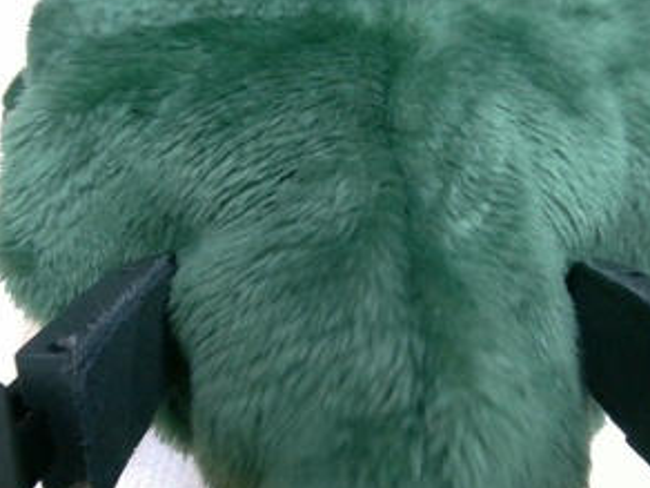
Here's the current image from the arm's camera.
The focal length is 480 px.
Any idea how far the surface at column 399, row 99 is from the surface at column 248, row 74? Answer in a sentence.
The segment joining the surface at column 399, row 99 and the surface at column 248, row 74 has a length of 0.03 m.
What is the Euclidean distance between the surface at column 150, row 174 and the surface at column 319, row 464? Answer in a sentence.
A straight line from the surface at column 150, row 174 to the surface at column 319, row 464 would be 0.06 m long.
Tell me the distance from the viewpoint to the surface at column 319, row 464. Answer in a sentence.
The distance from the camera to the surface at column 319, row 464 is 0.07 m.
